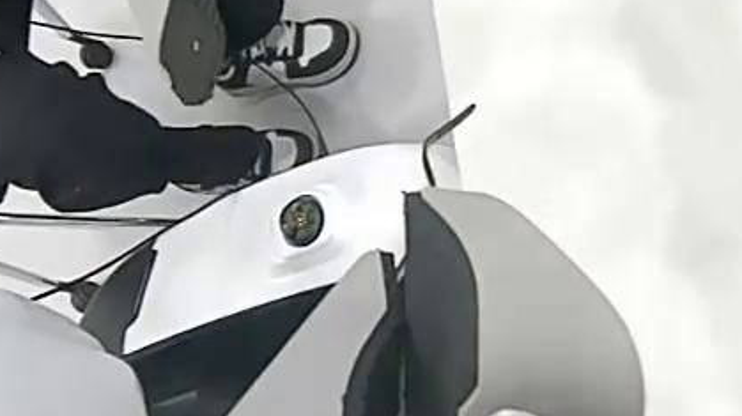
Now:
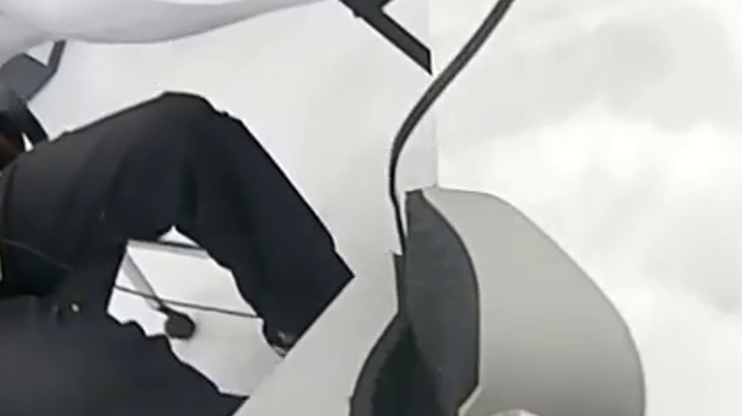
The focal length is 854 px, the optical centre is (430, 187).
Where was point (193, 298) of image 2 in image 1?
[111, 26]
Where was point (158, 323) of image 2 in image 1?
[78, 55]
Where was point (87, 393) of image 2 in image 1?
[29, 143]
